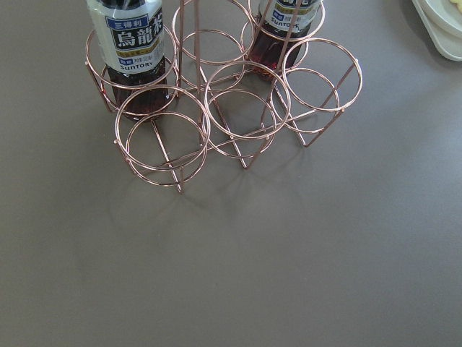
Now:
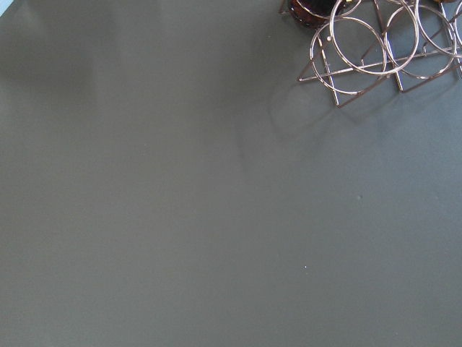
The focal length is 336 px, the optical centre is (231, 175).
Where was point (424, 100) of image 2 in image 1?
[270, 172]
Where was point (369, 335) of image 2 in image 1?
out of view
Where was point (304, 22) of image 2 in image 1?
[134, 118]
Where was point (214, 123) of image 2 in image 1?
[48, 231]
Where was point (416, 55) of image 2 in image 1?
[254, 131]
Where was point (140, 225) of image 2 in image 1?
out of view
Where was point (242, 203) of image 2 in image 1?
[83, 315]
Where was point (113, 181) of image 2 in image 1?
out of view
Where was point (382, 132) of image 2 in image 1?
[232, 211]
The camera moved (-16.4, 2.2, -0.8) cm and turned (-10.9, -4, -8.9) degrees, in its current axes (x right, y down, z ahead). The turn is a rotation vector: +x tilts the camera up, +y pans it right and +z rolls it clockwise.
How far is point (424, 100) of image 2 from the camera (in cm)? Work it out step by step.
In image 1: (270, 172)
Lens distortion: small
Corrected for the turn = (270, 172) rotated by (10.9, 4, 8.9) degrees = (300, 115)
Shift in x = 300 - 424 = -124 px
Pixels from centre = 300 - 231 = 69 px
Depth = (focal length * move right - pixels from centre * move ahead) / shift = (336 * (-16.4) - 69 * (-0.8)) / (-124) = (-5510.4 - (-55.2)) / (-124) = -5455.2 / (-124) = 44.0 cm
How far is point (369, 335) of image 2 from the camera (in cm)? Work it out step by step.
In image 1: out of view, so can't triangulate
Depth by eye ≈ 40.6 cm
